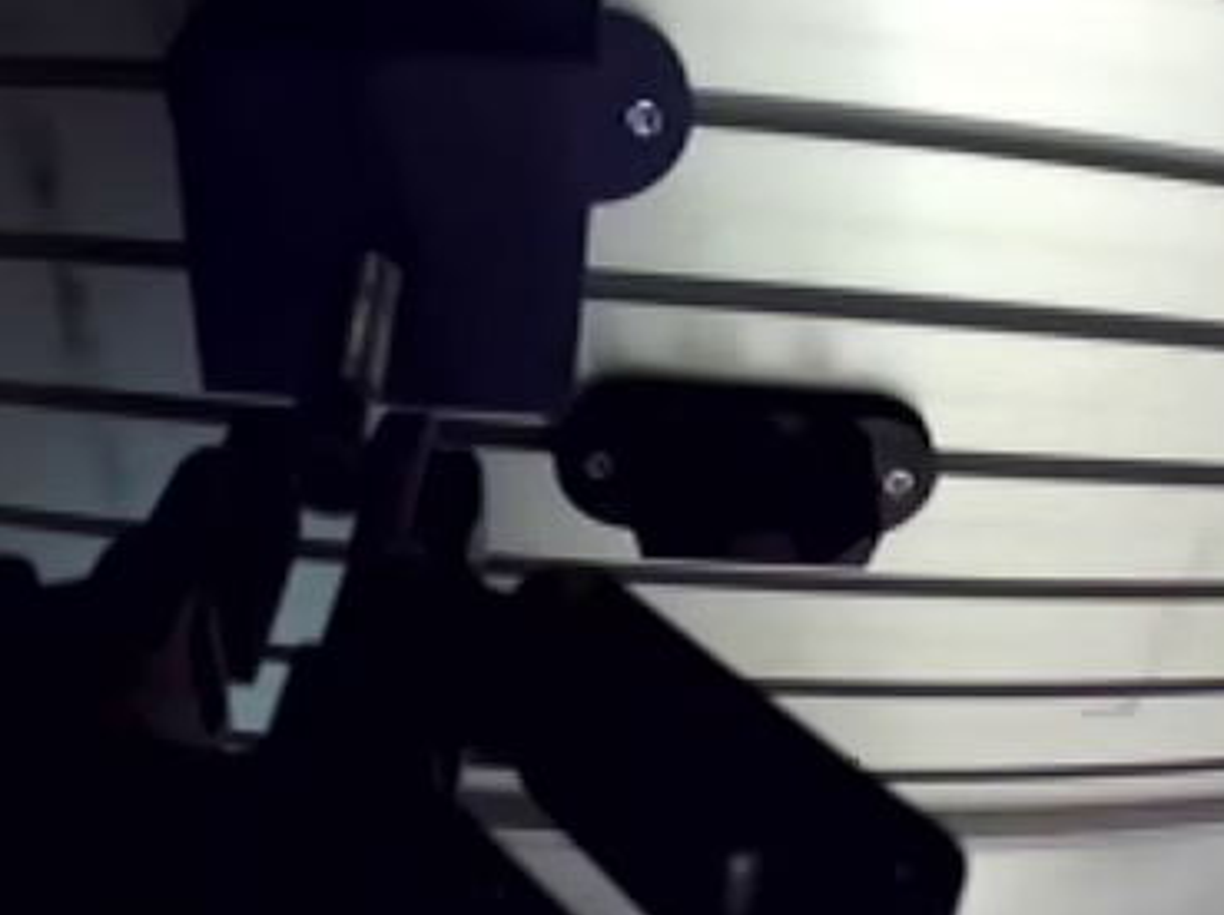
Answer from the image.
**Question:** What is the longest measurement of the low black oval holder located at [741, 472], in mm?
**Answer:** About 105 millimetres.

**Question:** Any idea how wide the low black oval holder located at [741, 472] is, in mm?
**Answer:** About 47 millimetres.

**Question:** Checking: how far is the low black oval holder located at [741, 472] from my camera right now, in mm?
**Answer:** About 330 millimetres.

